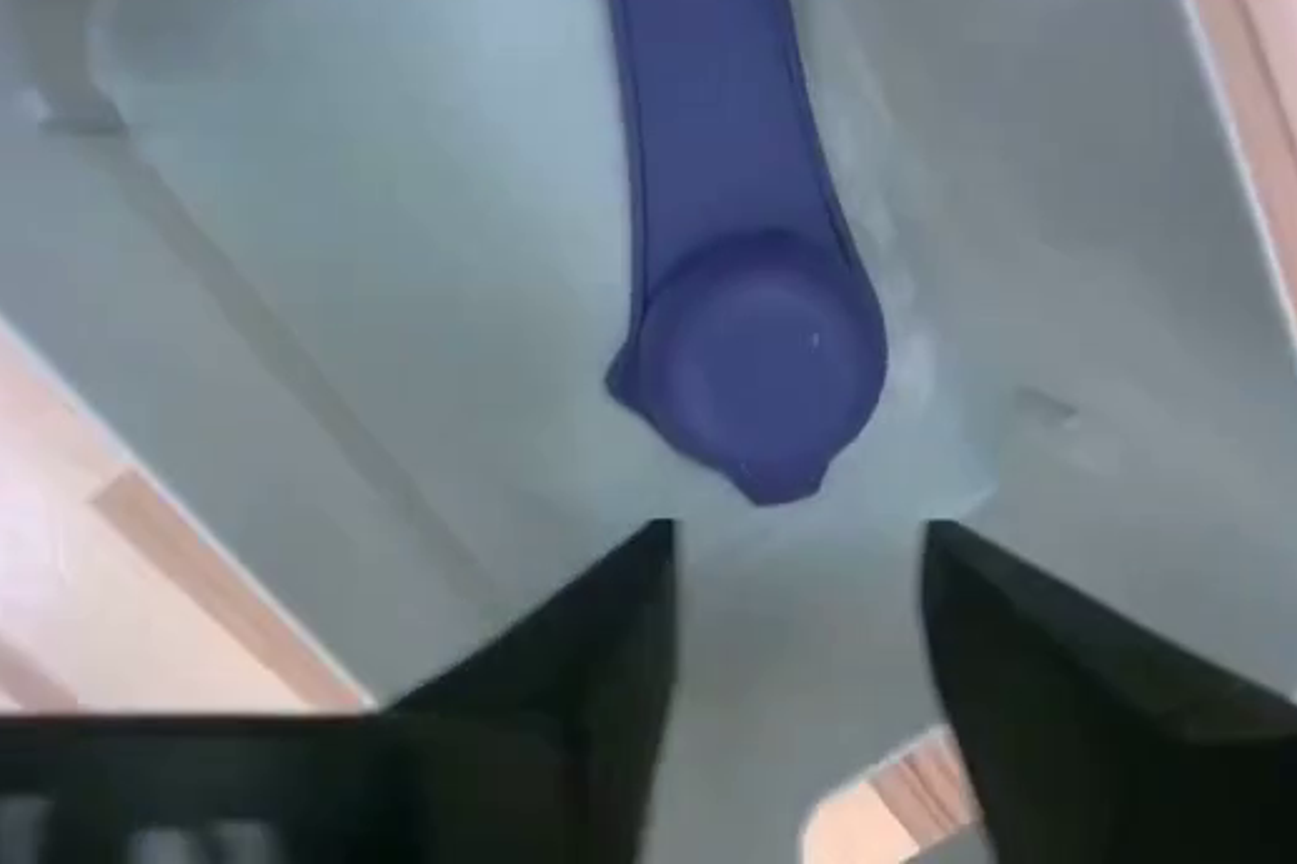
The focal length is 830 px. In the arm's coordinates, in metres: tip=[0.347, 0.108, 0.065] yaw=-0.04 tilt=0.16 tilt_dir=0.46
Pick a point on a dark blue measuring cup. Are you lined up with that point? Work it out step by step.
Dark blue measuring cup: pixel (749, 374)
Where the gripper would land: (745, 438)
Error right in the image ≈ 0.001 m
Error up in the image ≈ 0.012 m
Image right, in the arm's axes = (cos(yaw), sin(yaw)) = (cos(-0.04), sin(-0.04)) = (0.999, -0.040)
Image up, in the arm's axes = (-sin(yaw), cos(yaw)) = (0.040, 0.999)
Move = error right * image right + error up * image up = 0.001 * (0.999, -0.040) + 0.012 * (0.040, 0.999) = (0.001, 0.012) m
Goal = tip + move = (0.347, 0.108) + (0.001, 0.012) = (0.348, 0.120) m
Length of the move = sqrt(0.001^2 + 0.012^2) = 0.012 m
Lined up (within 0.02 m)? 0.012 < 0.02, so yes
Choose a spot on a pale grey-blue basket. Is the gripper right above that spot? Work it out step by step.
Pale grey-blue basket: pixel (369, 261)
Where the gripper would land: (745, 438)
Error right in the image ≈ -0.070 m
Error up in the image ≈ 0.033 m
Image right, in the arm's axes = (cos(yaw), sin(yaw)) = (cos(-0.04), sin(-0.04)) = (0.999, -0.040)
Image up, in the arm's axes = (-sin(yaw), cos(yaw)) = (0.040, 0.999)
Move = error right * image right + error up * image up = -0.070 * (0.999, -0.040) + 0.033 * (0.040, 0.999) = (-0.069, 0.036) m
Goal = tip + move = (0.347, 0.108) + (-0.069, 0.036) = (0.278, 0.144) m
Length of the move = sqrt((-0.069)^2 + 0.036^2) = 0.078 m
Lined up (within 0.02 m)? 0.078 >= 0.02, so no
